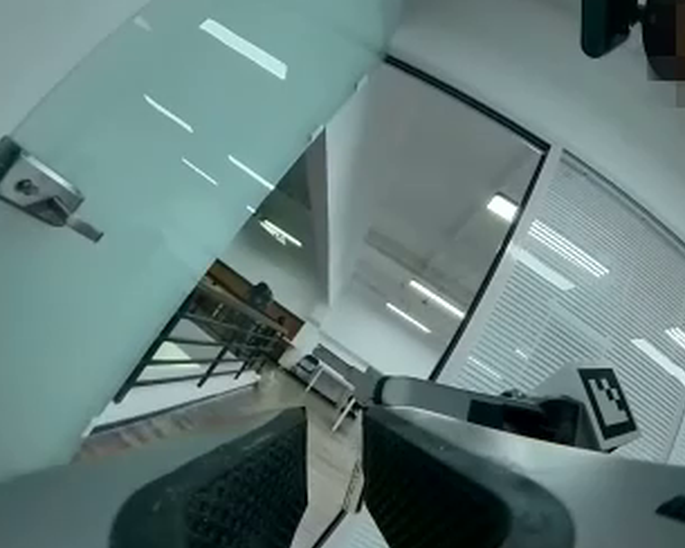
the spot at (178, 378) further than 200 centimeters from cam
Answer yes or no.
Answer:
yes
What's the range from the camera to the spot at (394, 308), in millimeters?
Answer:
5547 millimeters
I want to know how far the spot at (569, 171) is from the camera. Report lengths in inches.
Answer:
51.4 inches
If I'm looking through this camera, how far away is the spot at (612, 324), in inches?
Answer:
47.1 inches
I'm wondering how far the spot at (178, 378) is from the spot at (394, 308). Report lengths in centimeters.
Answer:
372.9 centimeters
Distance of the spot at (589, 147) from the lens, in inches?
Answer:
51.9 inches
